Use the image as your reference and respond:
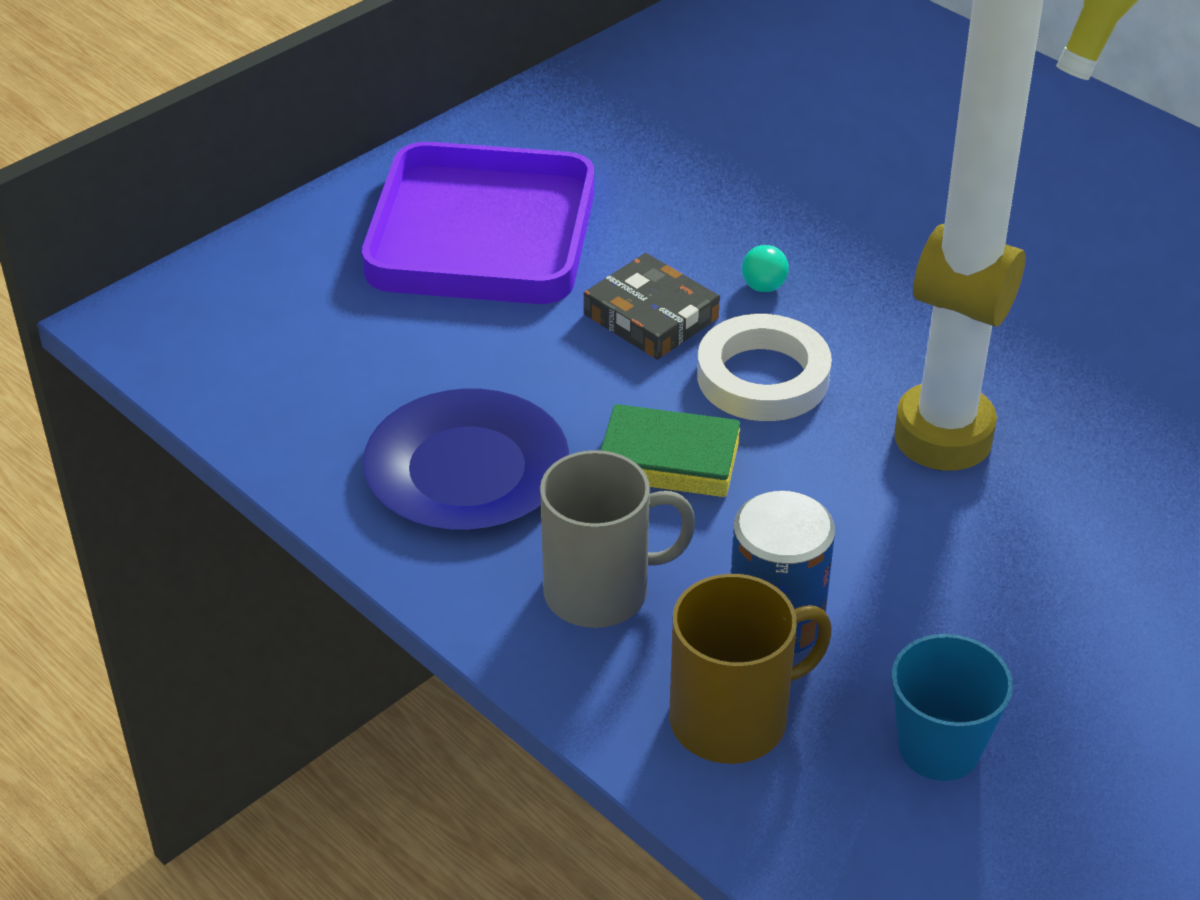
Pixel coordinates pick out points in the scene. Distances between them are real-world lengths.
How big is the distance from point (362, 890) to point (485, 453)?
85.7 centimetres

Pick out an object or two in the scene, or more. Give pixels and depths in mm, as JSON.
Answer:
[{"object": "sponge", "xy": [675, 447], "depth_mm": 1630}, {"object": "plate", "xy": [463, 458], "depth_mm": 1653}]

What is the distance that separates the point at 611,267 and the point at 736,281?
0.117 m

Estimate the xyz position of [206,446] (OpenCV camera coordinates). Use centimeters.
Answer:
(-33.1, -0.3, 166.9)

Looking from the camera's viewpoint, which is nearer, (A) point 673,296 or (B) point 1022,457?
(B) point 1022,457

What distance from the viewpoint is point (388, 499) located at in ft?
5.259

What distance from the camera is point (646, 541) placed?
1.497m

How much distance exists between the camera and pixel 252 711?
2.317 m

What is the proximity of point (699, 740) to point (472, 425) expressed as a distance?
15.47 inches

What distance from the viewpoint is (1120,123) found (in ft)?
6.634

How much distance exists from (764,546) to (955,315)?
26.8 centimetres

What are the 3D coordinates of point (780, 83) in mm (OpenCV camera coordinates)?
(189, -384, 2077)

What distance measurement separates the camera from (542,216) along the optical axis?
190.1cm

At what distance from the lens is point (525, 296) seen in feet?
5.919

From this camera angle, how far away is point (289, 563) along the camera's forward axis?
7.309 feet

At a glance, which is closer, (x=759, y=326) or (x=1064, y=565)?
(x=1064, y=565)

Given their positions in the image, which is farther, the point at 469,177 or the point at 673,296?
the point at 469,177

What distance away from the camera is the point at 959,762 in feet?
4.572
